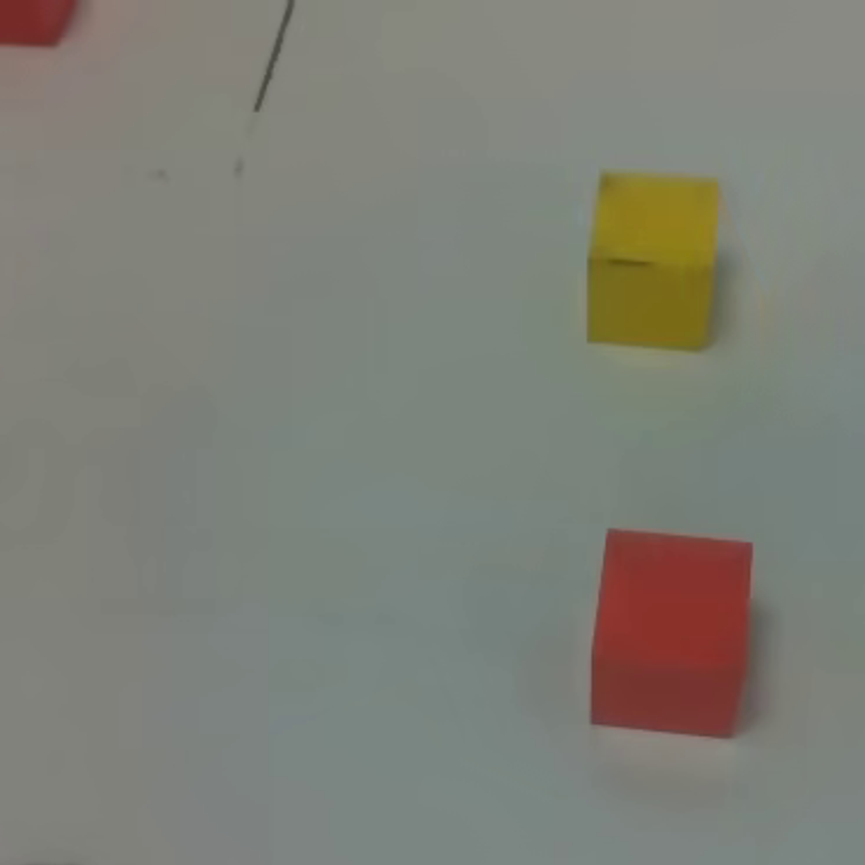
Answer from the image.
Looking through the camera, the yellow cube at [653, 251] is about 45 cm away.
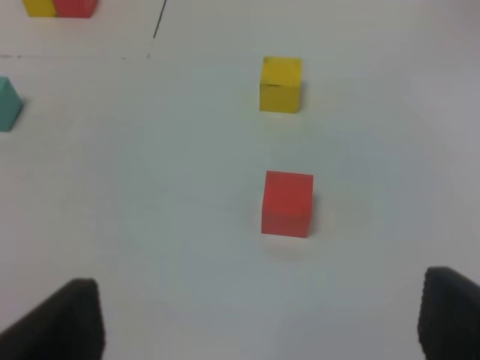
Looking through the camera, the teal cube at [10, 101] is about 48 cm away.
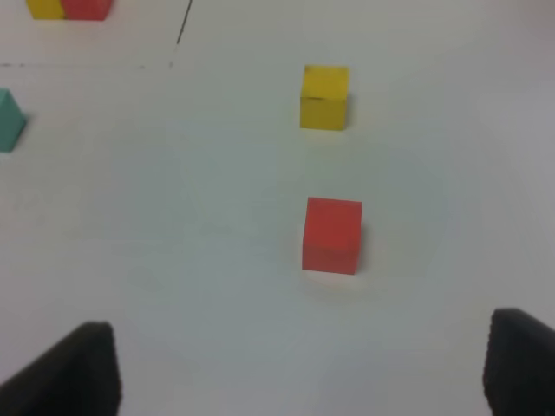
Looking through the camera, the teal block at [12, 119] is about 48 cm away.
